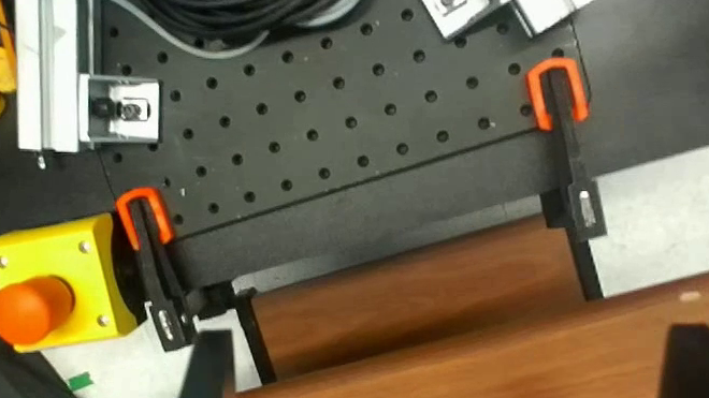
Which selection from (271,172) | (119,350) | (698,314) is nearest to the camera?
(698,314)

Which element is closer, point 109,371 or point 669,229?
point 669,229

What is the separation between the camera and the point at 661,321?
449 millimetres

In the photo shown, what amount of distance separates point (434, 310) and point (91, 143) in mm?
732

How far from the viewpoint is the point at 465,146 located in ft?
1.58

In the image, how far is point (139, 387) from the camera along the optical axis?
1287 millimetres

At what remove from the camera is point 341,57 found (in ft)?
1.58

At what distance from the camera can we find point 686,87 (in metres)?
0.47

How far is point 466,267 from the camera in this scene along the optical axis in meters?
1.13

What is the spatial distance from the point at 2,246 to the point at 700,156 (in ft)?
3.14

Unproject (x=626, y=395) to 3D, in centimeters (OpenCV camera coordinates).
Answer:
(15.7, 11.4, 45.6)

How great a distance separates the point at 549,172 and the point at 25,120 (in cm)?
31.8

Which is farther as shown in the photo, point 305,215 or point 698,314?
point 305,215

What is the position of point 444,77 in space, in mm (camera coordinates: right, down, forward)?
(52, -71, 476)

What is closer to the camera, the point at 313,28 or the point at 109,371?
the point at 313,28

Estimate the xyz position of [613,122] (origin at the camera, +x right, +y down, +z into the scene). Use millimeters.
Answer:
(150, -43, 472)

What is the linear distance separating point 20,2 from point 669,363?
42.9cm

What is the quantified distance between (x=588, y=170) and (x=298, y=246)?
18.2cm

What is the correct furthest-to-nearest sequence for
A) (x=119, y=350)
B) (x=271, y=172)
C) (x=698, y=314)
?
(x=119, y=350) > (x=271, y=172) > (x=698, y=314)

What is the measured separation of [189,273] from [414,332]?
2.220 ft

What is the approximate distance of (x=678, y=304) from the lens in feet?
1.47

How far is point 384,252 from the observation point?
3.906 feet

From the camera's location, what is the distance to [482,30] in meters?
0.47
